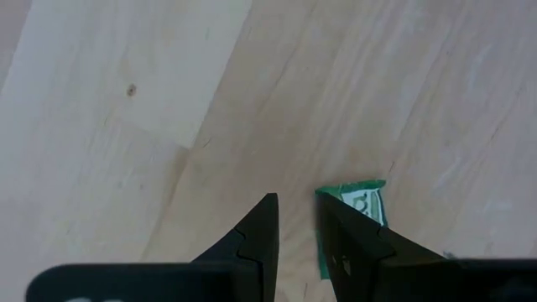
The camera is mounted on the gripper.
left/right shift for the green sachet at (358, 194) (centimetres; count right as positive) = +3.3
approach-axis distance from the gripper tips to the green sachet at (358, 194) (centimetres) = 2.1
